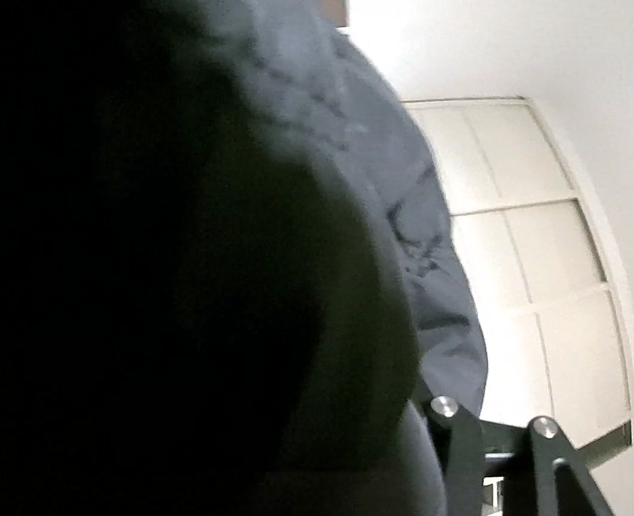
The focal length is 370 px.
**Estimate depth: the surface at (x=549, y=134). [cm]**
202.4 cm

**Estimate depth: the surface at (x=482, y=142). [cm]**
201.4 cm

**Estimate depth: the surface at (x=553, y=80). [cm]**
199.1 cm

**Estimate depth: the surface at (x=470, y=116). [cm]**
208.4 cm

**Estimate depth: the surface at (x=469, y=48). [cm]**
171.6 cm

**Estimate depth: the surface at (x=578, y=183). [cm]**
189.0 cm

